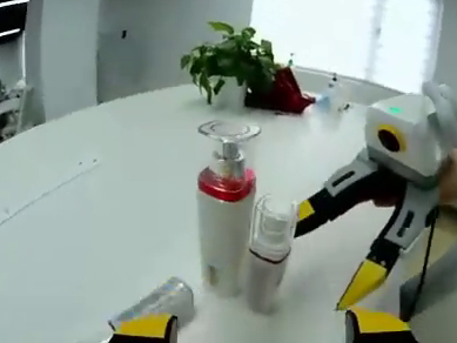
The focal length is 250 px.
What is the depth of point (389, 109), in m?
0.170
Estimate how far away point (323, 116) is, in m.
1.028
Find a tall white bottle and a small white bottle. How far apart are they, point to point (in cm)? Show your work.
Tall white bottle: pixel (227, 179), depth ≈ 17.8 cm
Small white bottle: pixel (274, 220), depth ≈ 17.0 cm
Difference in the image plane ≈ 4.4 cm
Depth difference = 17.8 - 17.0 = 0.8 cm
Distance = √(difference in the image plane² + depth difference²) = √(4.4² + 0.8²) = 4.5 cm
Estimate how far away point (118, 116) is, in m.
0.757
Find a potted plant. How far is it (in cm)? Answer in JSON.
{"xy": [235, 65], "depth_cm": 78.9}
